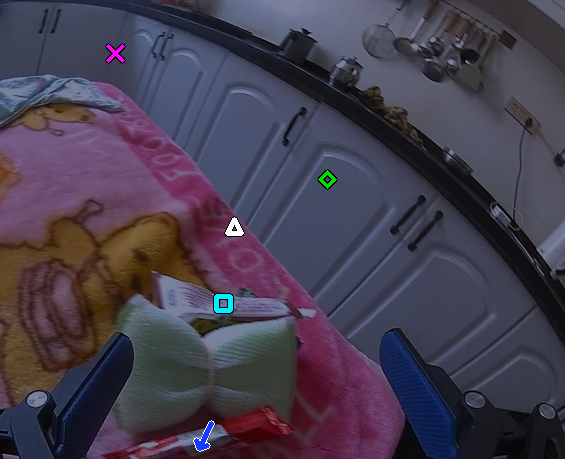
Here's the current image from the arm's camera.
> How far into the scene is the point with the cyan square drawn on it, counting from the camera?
22.4 cm
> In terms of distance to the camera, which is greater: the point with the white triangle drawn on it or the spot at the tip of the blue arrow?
The point with the white triangle drawn on it
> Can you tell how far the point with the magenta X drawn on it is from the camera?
126.4 cm
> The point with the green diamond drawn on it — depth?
82.2 cm
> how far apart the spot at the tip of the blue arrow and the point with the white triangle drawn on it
26.6 cm
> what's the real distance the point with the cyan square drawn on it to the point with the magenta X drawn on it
168.8 cm
